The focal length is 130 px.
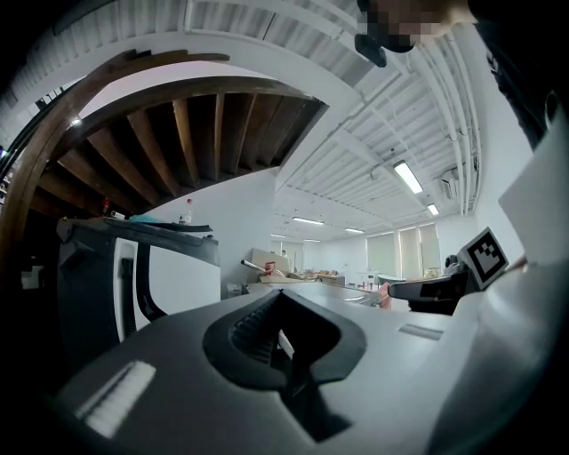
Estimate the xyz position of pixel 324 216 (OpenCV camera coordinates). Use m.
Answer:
(1.428, -0.307, 4.387)

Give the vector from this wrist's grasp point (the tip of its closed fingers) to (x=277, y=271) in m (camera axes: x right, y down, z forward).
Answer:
(-0.045, 0.393, 1.146)

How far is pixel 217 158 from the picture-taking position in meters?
1.24

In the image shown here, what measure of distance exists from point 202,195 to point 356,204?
3716 mm

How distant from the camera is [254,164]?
175.2 centimetres

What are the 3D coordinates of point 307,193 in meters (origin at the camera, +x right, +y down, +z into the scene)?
(0.612, -0.774, 3.131)

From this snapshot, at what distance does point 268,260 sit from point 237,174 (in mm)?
1252

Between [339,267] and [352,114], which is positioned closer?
[352,114]

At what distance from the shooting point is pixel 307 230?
4934 millimetres

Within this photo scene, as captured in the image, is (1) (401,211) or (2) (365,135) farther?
(1) (401,211)

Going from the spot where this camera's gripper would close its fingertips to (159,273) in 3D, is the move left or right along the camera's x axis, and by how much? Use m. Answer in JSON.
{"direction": "left", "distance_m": 0.372}

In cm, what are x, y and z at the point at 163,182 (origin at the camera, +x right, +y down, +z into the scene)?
(-116.3, -42.2, 103.2)

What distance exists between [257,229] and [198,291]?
59.15 inches

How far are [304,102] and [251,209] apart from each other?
142.9cm

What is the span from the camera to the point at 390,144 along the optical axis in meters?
1.47

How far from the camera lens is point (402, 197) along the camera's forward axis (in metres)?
2.75

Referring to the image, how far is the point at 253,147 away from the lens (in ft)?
4.68

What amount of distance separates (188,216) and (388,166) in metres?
2.73

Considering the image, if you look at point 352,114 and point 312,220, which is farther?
point 312,220

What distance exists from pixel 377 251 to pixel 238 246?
5276mm

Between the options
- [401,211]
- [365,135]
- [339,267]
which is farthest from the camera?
[339,267]

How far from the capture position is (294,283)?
0.92 meters

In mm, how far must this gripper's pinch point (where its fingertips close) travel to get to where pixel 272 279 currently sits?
1021

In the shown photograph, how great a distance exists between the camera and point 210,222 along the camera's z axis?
1566 mm

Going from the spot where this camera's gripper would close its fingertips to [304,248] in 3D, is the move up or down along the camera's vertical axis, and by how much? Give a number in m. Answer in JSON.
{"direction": "down", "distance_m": 0.855}

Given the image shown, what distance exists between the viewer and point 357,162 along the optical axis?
6.450 ft

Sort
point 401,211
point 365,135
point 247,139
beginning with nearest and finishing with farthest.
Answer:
point 247,139, point 365,135, point 401,211
